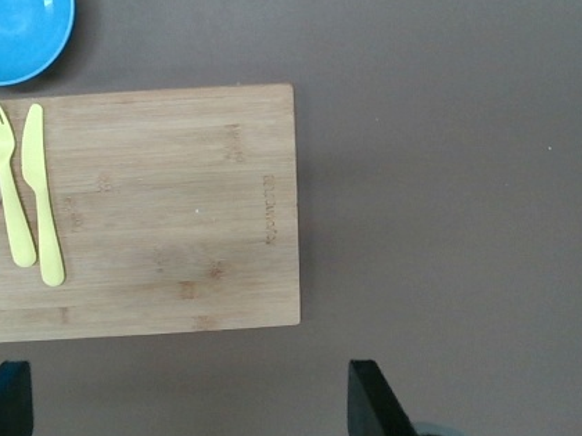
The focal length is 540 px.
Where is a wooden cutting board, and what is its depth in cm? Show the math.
Location: (172, 183)
Endpoints: (120, 92), (133, 334)
Span in the image = sqrt((133 - 120)**2 + (334 - 92)**2) = 242 px
Real span ~ 23.8 cm
Distance = focal length * real span / span in the image = 540 * 23.8 / 242 = 53.1 cm
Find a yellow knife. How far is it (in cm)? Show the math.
Location: (33, 129)
Endpoints: (28, 113), (52, 286)
Span in the image = sqrt((52 - 28)**2 + (286 - 113)**2) = 175 px
Real span ~ 16.7 cm
Distance = focal length * real span / span in the image = 540 * 16.7 / 175 = 51.5 cm
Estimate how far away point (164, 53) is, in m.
0.49
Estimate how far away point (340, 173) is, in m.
0.52
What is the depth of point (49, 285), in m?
0.52
